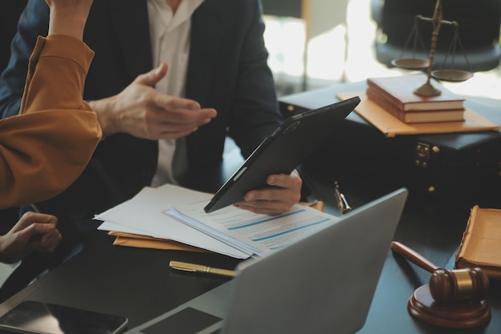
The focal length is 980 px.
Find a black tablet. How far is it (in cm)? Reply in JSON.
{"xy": [282, 150], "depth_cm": 138.4}
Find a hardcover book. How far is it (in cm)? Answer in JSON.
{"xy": [411, 99], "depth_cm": 166.8}
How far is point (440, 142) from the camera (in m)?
1.61
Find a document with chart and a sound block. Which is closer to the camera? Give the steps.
Document with chart: at (253, 225), depth ≈ 146.0 cm
Sound block: at (447, 311), depth ≈ 124.8 cm
Compare the depths: 124.8 < 146.0
Closer: sound block
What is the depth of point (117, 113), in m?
1.60
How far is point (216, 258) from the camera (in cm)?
138.5
